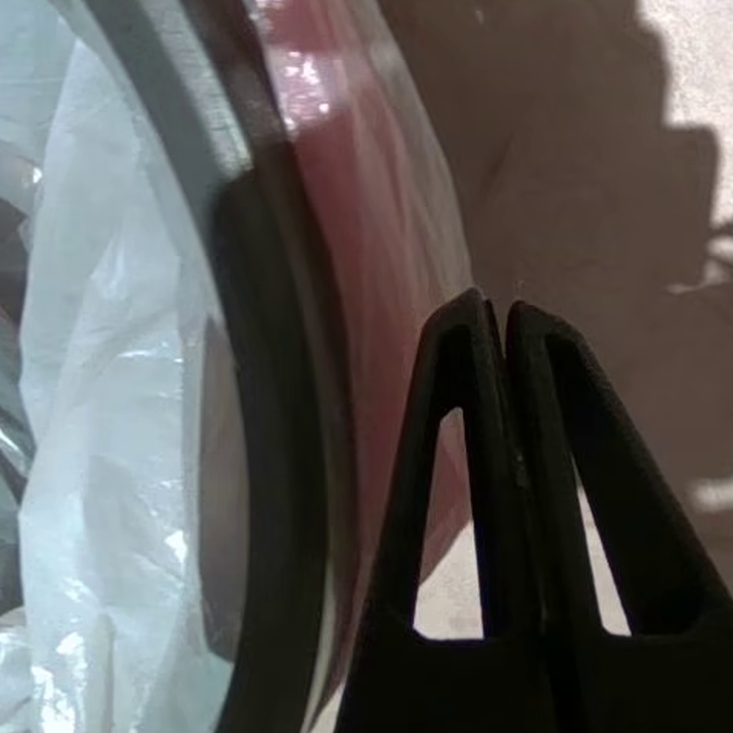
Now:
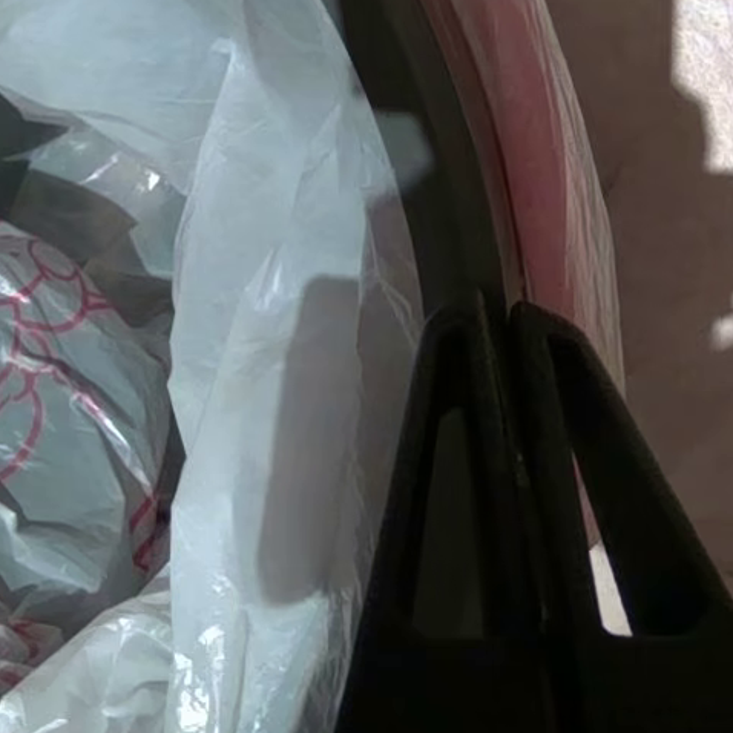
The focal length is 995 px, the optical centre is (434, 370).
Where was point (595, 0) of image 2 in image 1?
out of view
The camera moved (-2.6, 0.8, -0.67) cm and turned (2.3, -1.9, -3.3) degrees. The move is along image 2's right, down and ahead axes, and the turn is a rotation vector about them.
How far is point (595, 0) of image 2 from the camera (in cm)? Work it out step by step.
In image 1: out of view, so can't triangulate
Depth by eye ~ 36.5 cm
